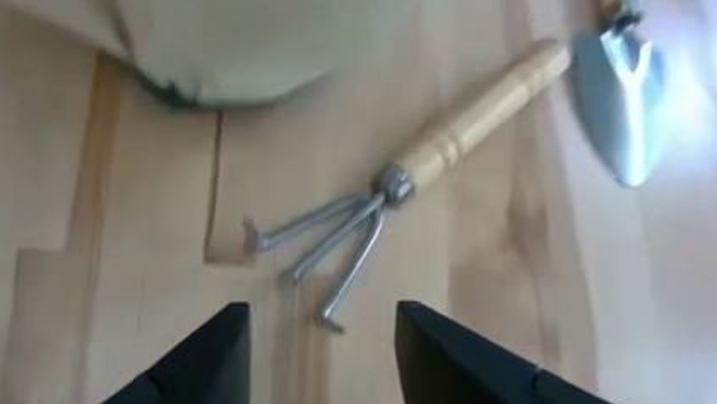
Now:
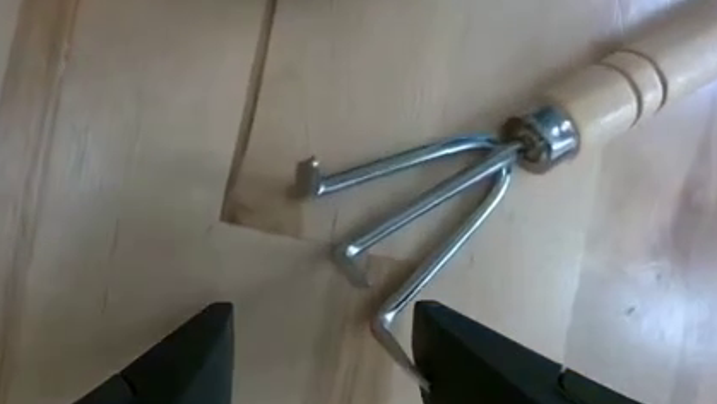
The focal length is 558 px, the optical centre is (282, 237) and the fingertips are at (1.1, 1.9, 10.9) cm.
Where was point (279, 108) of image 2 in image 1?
[231, 199]
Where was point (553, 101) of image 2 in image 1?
[394, 164]
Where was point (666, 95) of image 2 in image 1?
[460, 147]
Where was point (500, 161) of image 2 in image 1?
[373, 205]
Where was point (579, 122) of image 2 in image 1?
[410, 174]
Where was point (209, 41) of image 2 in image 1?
[184, 168]
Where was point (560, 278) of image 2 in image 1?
[436, 273]
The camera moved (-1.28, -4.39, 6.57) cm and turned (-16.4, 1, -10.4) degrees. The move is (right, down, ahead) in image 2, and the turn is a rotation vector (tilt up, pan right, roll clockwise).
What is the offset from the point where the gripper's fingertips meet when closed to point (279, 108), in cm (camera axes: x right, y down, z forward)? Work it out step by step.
Same point in image 1: (231, 199)
Lens distortion: small
With the camera's turn undone = (231, 199) rotated by (16.4, -1, 10.4) degrees = (241, 21)
Shift in y = 21 - 108 = -87 px
Pixels from centre = 21 - 237 = -216 px
Depth = (focal length * move down - pixels from centre * move ahead) / shift = (558 * (-4.39) - (-216) * 6.57) / (-87) = (-2449.62 - (-1419.12)) / (-87) = -1030.5 / (-87) = 11.8 cm
Right of the camera = (x - centre x) * depth / focal length = (279 - 282) * 11.8 / 558 = -0.1 cm
Down from the camera = (y - centre y) * depth / focal length = (108 - 237) * 11.8 / 558 = -2.7 cm
From the fingertips = (right, down, depth) - fingertips = (-0.1, -2.7, 11.8) - (1.1, 1.9, 10.9) = (-1.2, -4.6, 0.9) cm
Between the fingers? no
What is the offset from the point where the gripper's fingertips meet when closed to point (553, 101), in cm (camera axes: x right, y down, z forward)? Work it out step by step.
Same point in image 1: (394, 164)
Lens distortion: small
With the camera's turn undone = (394, 164) rotated by (16.4, -1, 10.4) degrees = (420, 15)
Shift in x = 420 - 553 = -133 px
Pixels from centre = 420 - 282 = 138 px
Depth = (focal length * move right - pixels from centre * move ahead) / shift = (558 * (-1.28) - 138 * 6.57) / (-133) = (-714.24 - 906.66) / (-133) = -1620.9 / (-133) = 12.2 cm
Right of the camera = (x - centre x) * depth / focal length = (553 - 282) * 12.2 / 558 = 5.9 cm
Down from the camera = (y - centre y) * depth / focal length = (101 - 237) * 12.2 / 558 = -3.0 cm
From the fingertips = (right, down, depth) - fingertips = (5.9, -3.0, 12.2) - (1.1, 1.9, 10.9) = (4.8, -4.9, 1.3) cm
Between the fingers? no
